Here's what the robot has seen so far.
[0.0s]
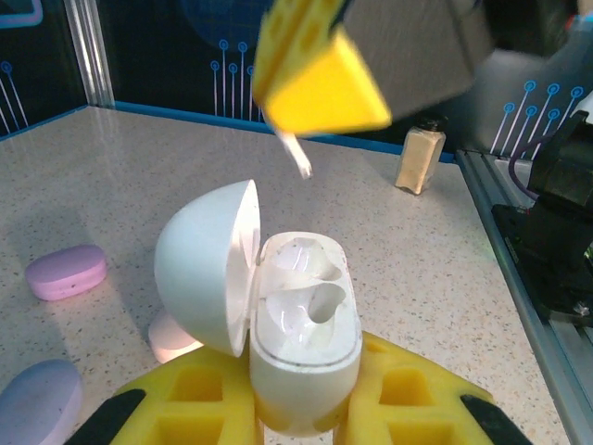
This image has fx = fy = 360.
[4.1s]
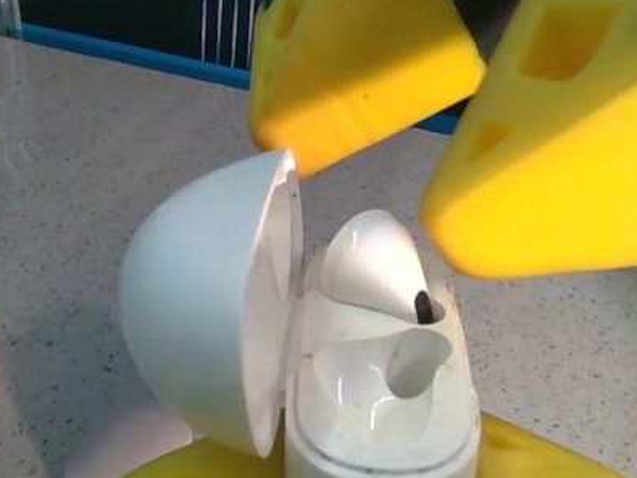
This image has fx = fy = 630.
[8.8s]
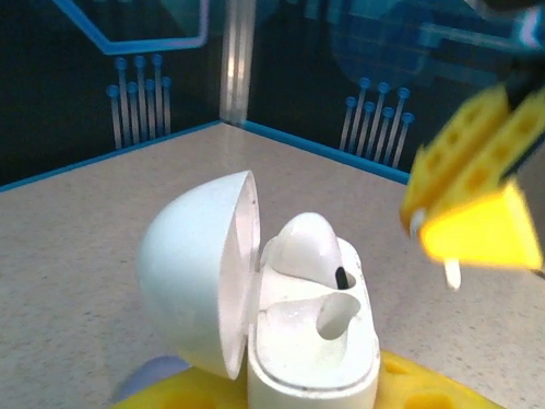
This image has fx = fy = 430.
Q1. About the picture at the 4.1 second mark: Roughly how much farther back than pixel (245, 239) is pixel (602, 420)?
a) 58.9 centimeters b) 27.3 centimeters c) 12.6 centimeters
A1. b) 27.3 centimeters

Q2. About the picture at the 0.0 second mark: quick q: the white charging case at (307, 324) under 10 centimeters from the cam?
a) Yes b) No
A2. a) Yes

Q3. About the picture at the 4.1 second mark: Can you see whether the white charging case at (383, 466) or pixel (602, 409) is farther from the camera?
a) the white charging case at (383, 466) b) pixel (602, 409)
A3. b) pixel (602, 409)

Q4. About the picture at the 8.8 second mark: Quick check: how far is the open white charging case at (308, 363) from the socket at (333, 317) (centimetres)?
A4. 1.1 centimeters

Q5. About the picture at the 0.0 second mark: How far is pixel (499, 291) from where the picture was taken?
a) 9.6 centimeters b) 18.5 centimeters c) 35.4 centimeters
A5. c) 35.4 centimeters

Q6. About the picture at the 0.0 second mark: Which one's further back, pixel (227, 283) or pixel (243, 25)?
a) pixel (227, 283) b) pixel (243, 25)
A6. b) pixel (243, 25)

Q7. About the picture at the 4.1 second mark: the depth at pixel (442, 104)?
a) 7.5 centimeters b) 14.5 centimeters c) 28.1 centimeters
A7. b) 14.5 centimeters

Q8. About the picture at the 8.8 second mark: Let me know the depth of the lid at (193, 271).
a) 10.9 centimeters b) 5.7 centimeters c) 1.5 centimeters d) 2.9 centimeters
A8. b) 5.7 centimeters

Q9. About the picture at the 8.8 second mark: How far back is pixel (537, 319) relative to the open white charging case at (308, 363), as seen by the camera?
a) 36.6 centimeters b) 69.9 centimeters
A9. a) 36.6 centimeters

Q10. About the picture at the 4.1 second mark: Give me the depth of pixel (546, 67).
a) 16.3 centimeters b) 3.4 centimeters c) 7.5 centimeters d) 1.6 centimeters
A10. c) 7.5 centimeters

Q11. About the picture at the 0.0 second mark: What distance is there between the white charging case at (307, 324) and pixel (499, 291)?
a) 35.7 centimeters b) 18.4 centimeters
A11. a) 35.7 centimeters

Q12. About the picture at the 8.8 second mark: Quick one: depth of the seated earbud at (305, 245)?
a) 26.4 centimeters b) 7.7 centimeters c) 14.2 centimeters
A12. b) 7.7 centimeters

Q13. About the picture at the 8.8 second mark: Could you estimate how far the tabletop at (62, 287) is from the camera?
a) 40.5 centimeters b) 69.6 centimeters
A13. a) 40.5 centimeters

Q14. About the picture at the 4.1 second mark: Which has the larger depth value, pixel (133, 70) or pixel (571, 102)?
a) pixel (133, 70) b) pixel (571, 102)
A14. a) pixel (133, 70)

